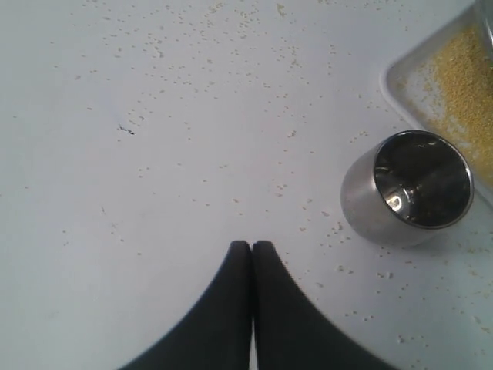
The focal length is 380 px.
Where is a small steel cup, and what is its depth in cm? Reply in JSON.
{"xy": [408, 189], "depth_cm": 31.1}
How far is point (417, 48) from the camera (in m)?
0.38
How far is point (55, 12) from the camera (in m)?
0.37
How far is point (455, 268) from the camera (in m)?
0.31
